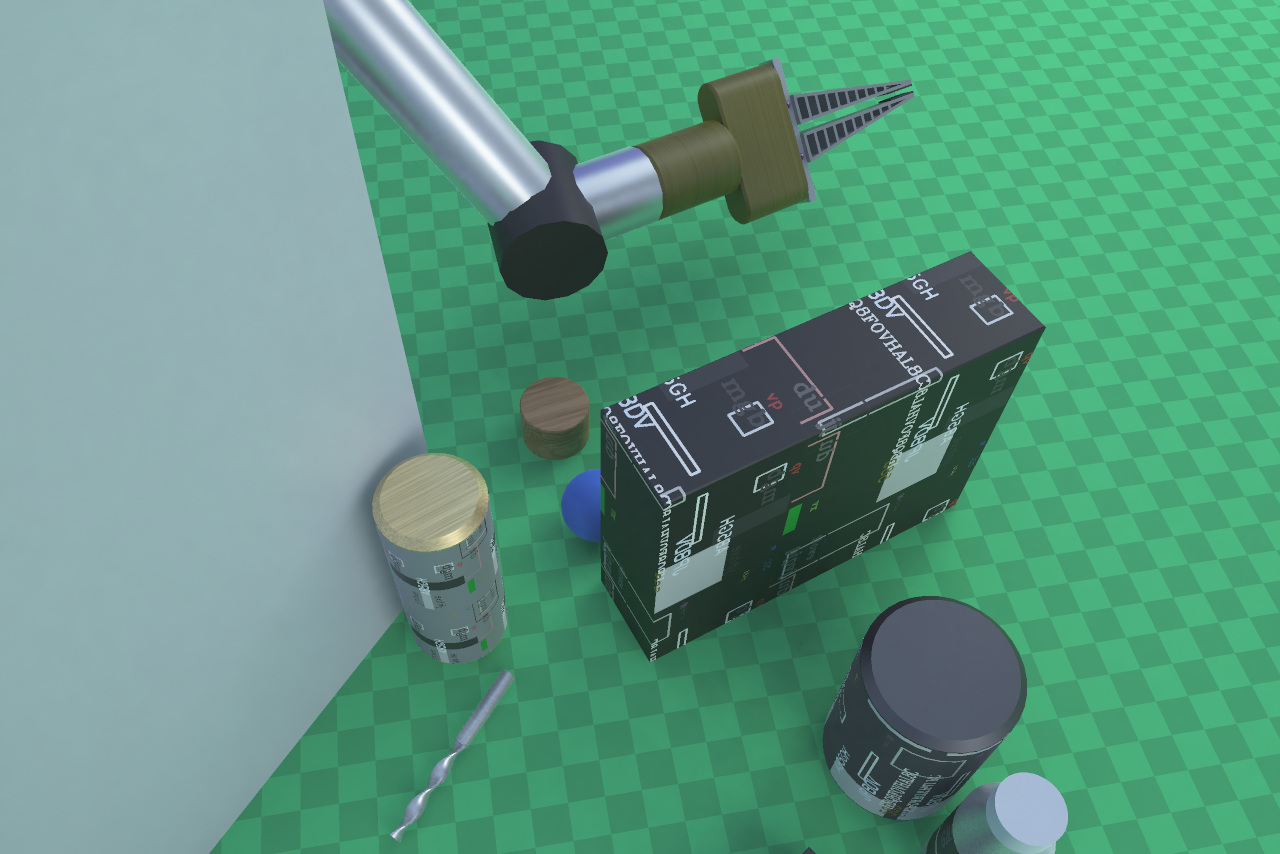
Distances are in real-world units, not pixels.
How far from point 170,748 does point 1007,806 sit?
350mm

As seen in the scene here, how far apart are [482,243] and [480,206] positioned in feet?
0.522

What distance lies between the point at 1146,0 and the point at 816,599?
688mm

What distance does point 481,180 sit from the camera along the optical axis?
603 millimetres

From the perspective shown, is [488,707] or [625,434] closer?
[625,434]

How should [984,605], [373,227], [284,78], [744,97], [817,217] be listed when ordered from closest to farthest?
1. [284,78]
2. [373,227]
3. [984,605]
4. [744,97]
5. [817,217]

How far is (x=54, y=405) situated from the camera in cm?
31.9

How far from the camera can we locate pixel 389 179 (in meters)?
0.812

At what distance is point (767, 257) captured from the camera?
0.777 m

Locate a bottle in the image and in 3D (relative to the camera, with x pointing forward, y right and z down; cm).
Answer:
(1004, 819), at (44.9, 15.0, 16.1)

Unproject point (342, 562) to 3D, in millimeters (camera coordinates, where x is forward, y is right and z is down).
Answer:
(523, -142, 65)

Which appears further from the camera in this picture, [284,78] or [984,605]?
[984,605]

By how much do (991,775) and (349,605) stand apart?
0.342 meters

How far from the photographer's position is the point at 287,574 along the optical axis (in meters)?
0.482

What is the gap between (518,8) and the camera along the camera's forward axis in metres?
0.938

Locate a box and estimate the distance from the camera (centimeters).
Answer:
(803,449), 49.0 centimeters

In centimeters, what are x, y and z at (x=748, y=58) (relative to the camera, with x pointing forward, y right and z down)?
(90.8, 9.0, -30.6)

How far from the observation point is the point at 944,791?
0.514 m

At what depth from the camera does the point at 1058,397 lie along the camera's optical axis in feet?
2.335
